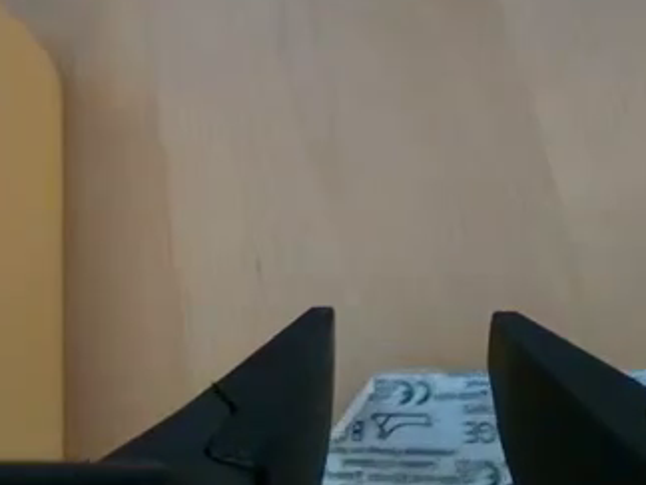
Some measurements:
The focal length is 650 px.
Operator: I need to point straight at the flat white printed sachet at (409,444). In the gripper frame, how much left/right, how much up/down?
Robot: 0.1 in right, 1.4 in down
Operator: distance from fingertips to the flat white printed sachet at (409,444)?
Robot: approximately 1.5 in
